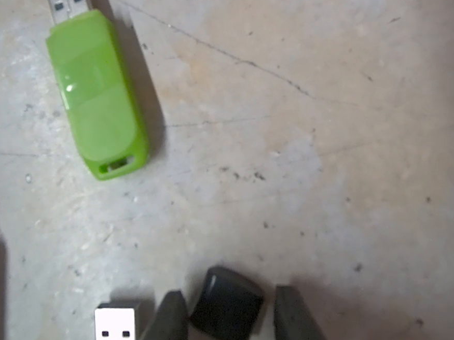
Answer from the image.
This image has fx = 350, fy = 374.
Q1. Considering only the image's vertical axis, to reach the black cap at <226, 312>, which way does the green drive need to move?
A1. down

Q2. From the viewpoint of the camera, is the black cap at <226, 312> to the right or left of the green drive?
A2. right

Q3. Quick check: is the black cap at <226, 312> too wide for fingers that open to 3 cm? Reply YES or NO.
A3. NO

